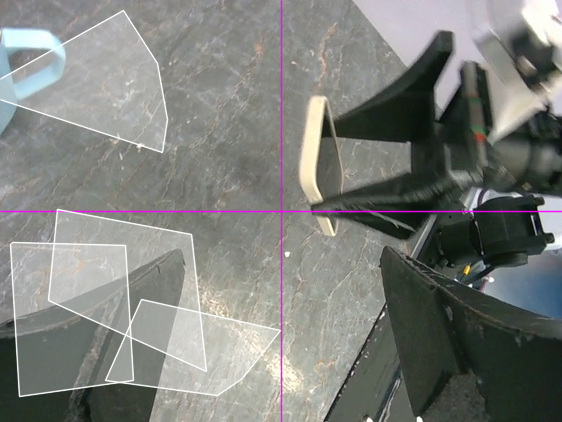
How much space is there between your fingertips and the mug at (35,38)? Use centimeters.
25.3

